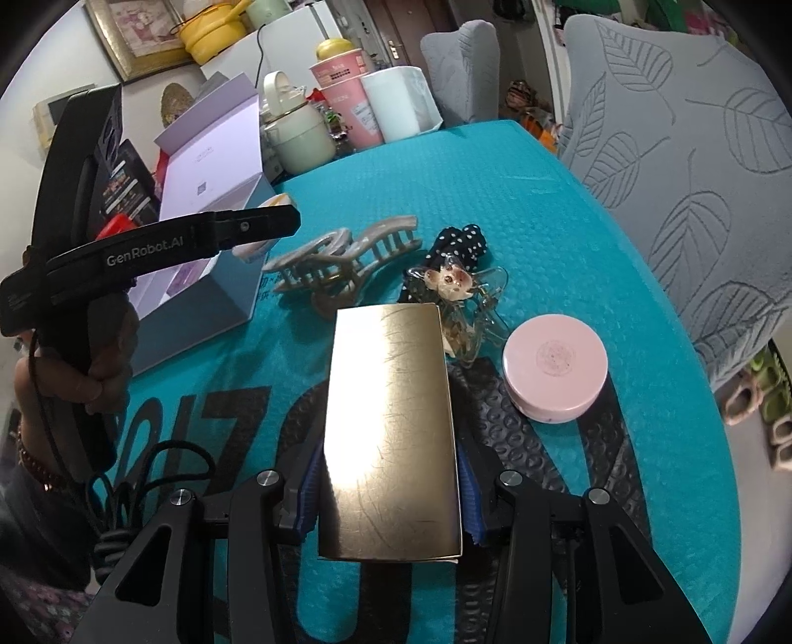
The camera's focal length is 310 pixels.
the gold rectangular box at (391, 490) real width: 43 mm
